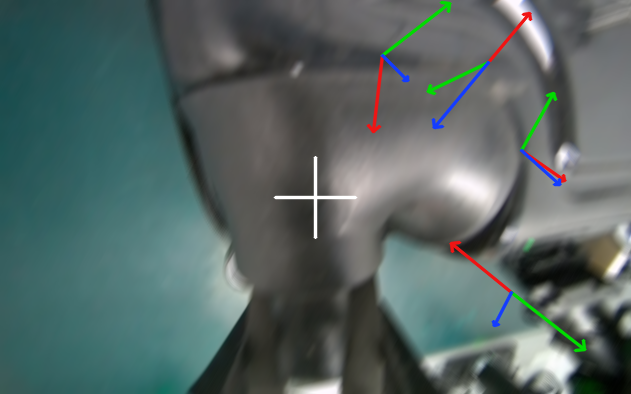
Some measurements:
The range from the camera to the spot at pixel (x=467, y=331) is 441 mm.
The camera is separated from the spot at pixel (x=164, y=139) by 236 mm.
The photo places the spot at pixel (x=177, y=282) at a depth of 267 mm.
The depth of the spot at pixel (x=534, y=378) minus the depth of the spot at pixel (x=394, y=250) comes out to 189 mm.
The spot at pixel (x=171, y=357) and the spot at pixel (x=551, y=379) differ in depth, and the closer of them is the spot at pixel (x=171, y=357).
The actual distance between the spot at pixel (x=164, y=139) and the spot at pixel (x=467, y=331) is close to 600 mm.
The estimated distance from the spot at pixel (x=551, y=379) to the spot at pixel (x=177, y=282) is 892 mm.
